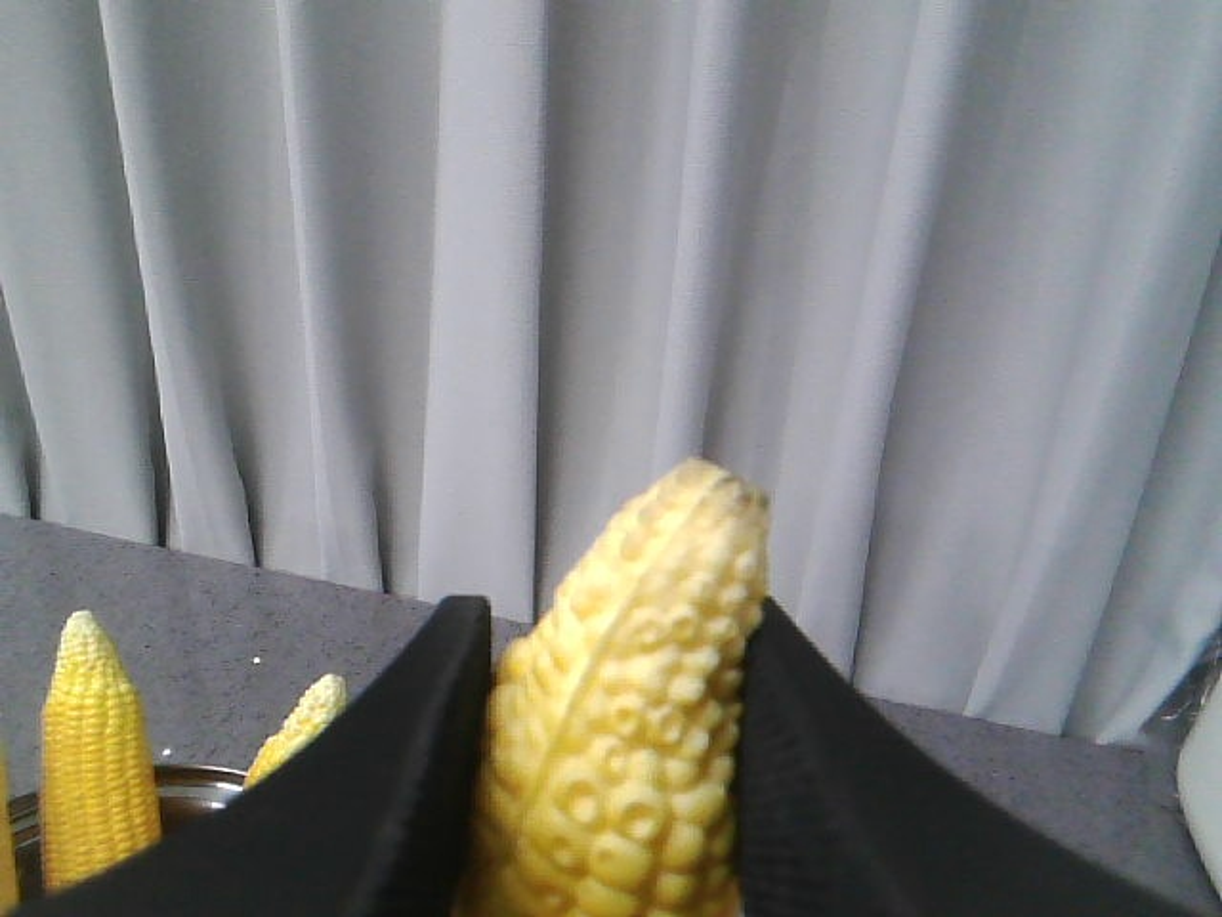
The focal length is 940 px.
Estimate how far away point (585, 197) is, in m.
0.625
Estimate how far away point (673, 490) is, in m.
0.106
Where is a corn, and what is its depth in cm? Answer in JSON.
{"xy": [604, 816], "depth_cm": 8.3}
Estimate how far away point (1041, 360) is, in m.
0.596
